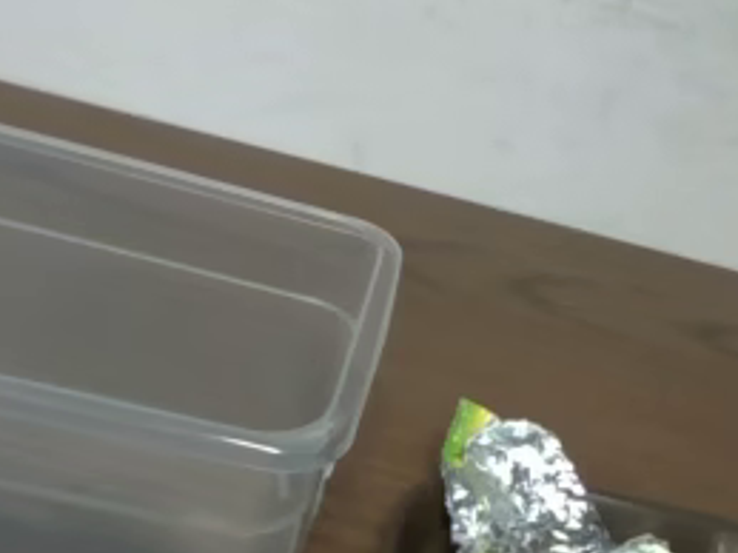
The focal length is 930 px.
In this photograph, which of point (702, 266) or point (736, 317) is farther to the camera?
point (702, 266)

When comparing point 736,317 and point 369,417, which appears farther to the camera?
point 736,317

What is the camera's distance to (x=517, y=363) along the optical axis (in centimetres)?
45.3

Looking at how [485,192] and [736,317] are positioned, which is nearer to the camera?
[736,317]

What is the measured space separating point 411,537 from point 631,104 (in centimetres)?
34.6

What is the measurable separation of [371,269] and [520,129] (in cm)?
30.3

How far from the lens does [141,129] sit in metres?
0.609

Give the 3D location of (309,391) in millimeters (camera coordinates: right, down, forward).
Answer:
(-21, 43, 347)

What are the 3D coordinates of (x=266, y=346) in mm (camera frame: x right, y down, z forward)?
(-36, 26, 347)

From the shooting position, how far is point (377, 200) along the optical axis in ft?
1.923

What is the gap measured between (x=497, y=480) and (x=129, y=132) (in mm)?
366

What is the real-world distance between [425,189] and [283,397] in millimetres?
292

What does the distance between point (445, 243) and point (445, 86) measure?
4.06 inches

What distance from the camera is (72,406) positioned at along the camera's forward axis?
22.6 centimetres

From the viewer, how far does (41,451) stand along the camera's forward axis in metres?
0.240

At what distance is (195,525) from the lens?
0.799ft

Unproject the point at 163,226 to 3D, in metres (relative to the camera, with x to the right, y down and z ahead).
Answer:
(-0.069, -0.016, 0.336)

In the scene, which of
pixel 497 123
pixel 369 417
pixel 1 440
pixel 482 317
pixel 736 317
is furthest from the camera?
pixel 497 123

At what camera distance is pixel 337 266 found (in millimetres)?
328

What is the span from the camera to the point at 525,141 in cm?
59.3

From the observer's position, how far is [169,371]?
1.180 feet

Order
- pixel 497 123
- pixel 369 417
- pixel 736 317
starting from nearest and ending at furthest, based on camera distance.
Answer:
1. pixel 369 417
2. pixel 736 317
3. pixel 497 123

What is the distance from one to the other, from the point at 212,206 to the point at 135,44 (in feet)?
1.023
